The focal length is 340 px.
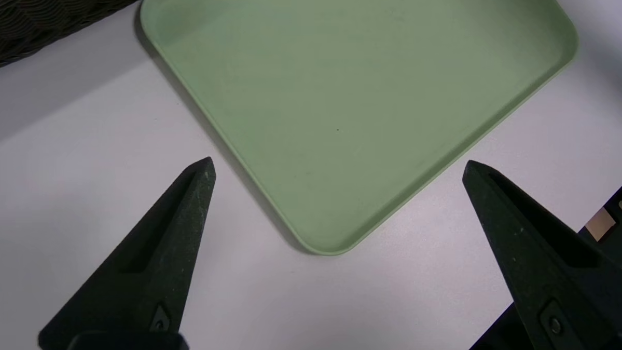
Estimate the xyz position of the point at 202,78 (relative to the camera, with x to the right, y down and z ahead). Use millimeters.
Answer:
(-92, -82, 284)

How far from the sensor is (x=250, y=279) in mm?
265

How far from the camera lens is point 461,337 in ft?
0.956

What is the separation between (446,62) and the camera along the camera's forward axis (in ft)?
1.103

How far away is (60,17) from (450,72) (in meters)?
0.334

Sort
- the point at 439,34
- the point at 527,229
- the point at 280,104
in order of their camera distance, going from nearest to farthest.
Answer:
the point at 527,229 < the point at 280,104 < the point at 439,34

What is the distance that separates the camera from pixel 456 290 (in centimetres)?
29.8

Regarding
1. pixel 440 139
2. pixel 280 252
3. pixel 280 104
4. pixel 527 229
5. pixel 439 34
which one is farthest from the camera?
pixel 439 34

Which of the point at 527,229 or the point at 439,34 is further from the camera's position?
the point at 439,34

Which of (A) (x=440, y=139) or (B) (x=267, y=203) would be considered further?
(A) (x=440, y=139)

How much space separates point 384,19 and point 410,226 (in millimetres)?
202

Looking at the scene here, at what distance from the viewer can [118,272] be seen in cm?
7.3

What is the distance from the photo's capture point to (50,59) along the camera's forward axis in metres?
0.265

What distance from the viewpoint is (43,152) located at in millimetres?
252

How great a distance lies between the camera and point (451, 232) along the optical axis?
1.006ft

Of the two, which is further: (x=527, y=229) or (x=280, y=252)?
(x=280, y=252)

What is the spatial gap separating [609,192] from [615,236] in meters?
0.189

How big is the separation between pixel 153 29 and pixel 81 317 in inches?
10.87

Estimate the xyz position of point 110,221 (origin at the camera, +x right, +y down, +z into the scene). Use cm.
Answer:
(-15.2, 3.5, 25.3)

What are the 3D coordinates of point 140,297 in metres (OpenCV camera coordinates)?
(-0.035, 0.025, 0.068)

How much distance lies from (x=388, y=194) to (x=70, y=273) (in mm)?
257

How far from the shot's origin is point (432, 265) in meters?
0.298

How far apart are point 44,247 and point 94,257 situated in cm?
3.4
